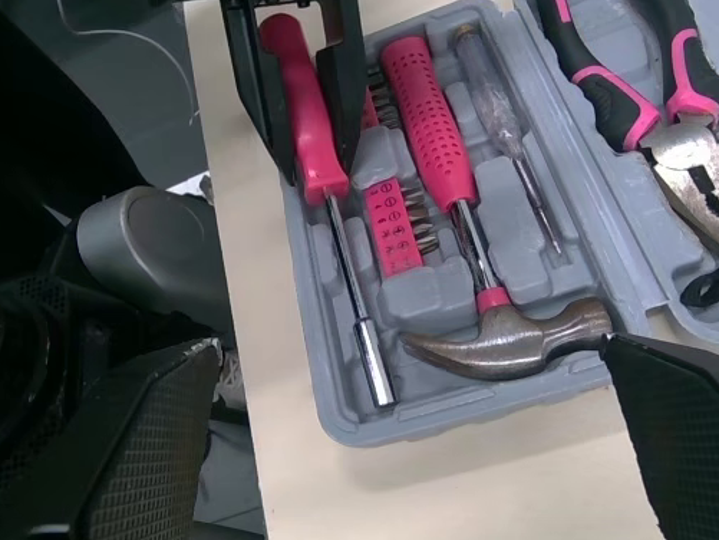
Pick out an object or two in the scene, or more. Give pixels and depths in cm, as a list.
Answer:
- hammer (505, 339): 20.1 cm

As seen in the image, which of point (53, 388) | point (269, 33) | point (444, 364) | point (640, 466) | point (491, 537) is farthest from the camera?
point (53, 388)

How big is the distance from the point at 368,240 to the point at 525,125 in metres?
0.084

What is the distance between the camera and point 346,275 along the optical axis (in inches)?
9.11

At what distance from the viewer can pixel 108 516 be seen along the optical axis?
58 mm

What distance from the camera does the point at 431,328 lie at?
215mm

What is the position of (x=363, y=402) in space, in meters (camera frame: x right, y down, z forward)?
(0.002, 0.050, 0.209)

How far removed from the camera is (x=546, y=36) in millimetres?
267

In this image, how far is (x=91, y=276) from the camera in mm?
376

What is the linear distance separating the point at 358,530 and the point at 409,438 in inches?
1.46

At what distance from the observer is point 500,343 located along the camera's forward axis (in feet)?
0.658

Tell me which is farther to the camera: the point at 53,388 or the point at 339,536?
the point at 53,388

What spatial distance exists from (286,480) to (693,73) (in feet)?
0.732

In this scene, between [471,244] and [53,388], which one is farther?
[53,388]

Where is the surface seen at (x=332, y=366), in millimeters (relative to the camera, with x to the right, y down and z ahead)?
(-10, 37, 214)

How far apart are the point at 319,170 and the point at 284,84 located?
0.038 metres

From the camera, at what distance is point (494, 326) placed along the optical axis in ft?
0.669

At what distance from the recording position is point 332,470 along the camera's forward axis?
208 millimetres
